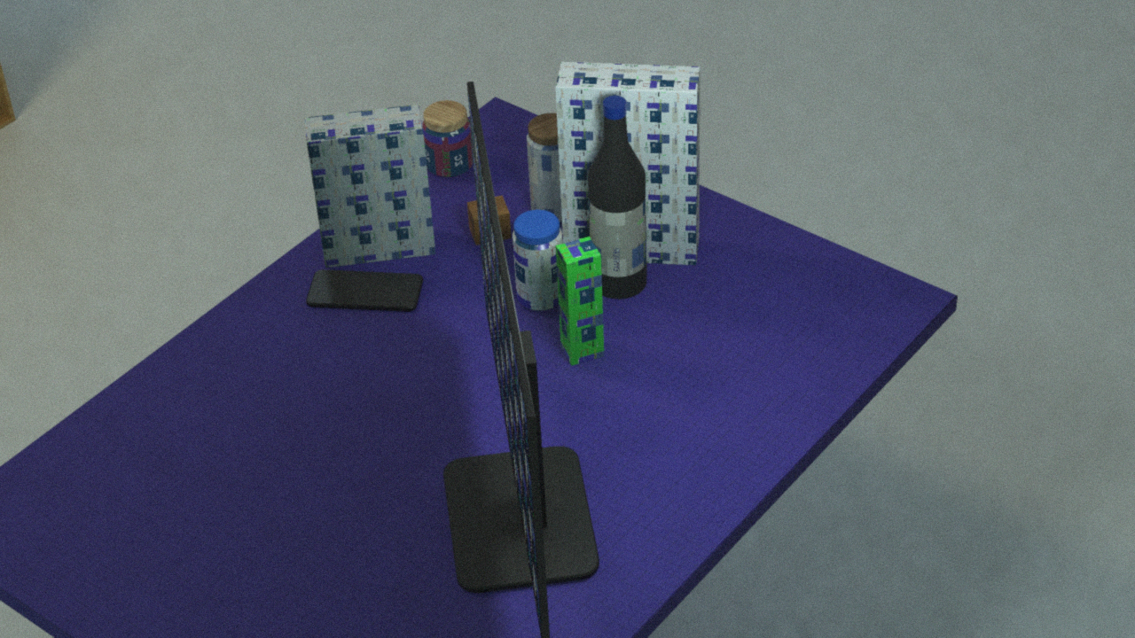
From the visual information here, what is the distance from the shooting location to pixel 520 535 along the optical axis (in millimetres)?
2433

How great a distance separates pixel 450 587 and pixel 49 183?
6.526 ft

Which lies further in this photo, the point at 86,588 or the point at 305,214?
the point at 305,214

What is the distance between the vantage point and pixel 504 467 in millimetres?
2520

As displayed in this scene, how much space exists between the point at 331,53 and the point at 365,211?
166.2 centimetres

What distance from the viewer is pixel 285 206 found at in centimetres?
397.7

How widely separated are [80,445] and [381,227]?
51.3 centimetres

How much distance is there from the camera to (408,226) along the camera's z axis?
2813 millimetres

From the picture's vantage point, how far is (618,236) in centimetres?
269.3

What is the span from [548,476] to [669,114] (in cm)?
50.8

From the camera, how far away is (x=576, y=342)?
2.646 m

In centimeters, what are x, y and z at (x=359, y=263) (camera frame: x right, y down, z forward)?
(-29.2, -7.8, 284.4)

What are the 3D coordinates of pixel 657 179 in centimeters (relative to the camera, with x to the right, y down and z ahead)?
(12.1, -18.7, 272.3)

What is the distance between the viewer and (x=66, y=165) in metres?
4.107

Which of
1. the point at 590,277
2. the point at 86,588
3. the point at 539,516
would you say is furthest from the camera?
the point at 590,277

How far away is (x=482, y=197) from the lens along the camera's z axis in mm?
2317

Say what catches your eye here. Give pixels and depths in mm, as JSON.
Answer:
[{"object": "bottle", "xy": [618, 206], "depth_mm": 2661}, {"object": "box", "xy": [580, 300], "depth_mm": 2602}]

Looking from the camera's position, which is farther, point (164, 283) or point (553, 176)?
point (164, 283)
